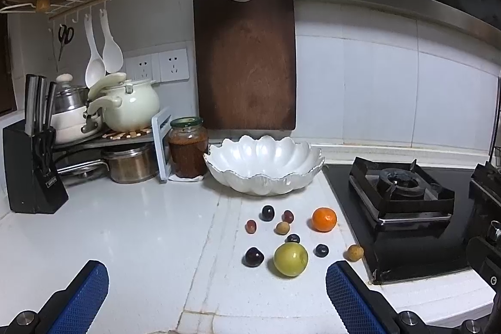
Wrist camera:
To crop the green apple at (290, 258) out of this picture while leaving the black knife block at (35, 184) in, which edge, left or right, should the crop come from?
right
Should a claim that the cutting board at (245, 43) takes up more space than the green apple at (290, 258) be corrected?
no
Would the green apple at (290, 258) take up more of the picture if it were relocated to the black knife block at (35, 184)'s position?
no
Suppose the black knife block at (35, 184) is rotated so it points at the green apple at (290, 258). Does it then point left or right in the camera's view?
right
